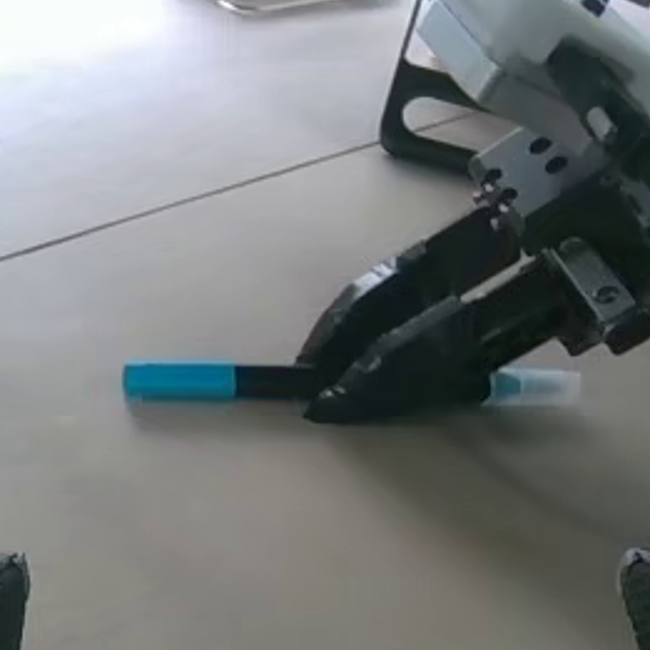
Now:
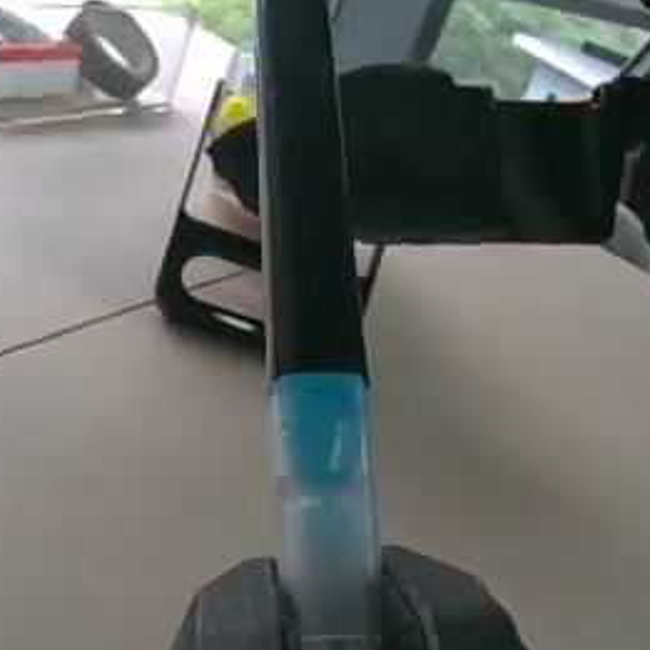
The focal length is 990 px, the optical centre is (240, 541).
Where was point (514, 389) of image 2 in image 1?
out of view
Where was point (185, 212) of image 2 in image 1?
[405, 60]
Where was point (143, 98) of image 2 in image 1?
out of view
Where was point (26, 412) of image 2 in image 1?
[276, 219]
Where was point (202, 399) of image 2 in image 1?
[419, 212]
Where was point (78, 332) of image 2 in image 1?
[316, 165]
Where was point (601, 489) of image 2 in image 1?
out of view
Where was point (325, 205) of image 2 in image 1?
moved
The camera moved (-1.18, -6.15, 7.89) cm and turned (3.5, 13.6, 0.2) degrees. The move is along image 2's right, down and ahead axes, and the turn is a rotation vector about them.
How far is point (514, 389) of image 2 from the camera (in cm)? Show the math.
In image 1: out of view, so can't triangulate
Depth by eye ≈ 41.9 cm
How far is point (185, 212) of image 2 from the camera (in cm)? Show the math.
In image 1: (405, 60)
Lens distortion: too large to triangulate
Depth by eye ≈ 36.4 cm
